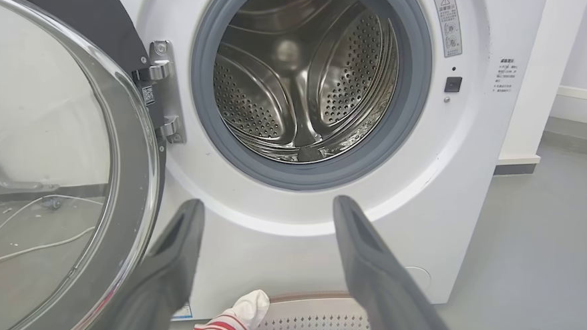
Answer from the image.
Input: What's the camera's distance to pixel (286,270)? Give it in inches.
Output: Looks like 23.4 in.
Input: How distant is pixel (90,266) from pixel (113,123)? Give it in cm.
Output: My estimate is 15.2 cm.
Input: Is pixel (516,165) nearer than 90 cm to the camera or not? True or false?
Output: False
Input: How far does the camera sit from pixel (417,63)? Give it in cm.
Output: The camera is 47.7 cm from pixel (417,63).
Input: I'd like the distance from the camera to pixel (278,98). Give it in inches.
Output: 33.7 in, roughly.
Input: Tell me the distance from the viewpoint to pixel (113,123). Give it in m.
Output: About 0.330 m.
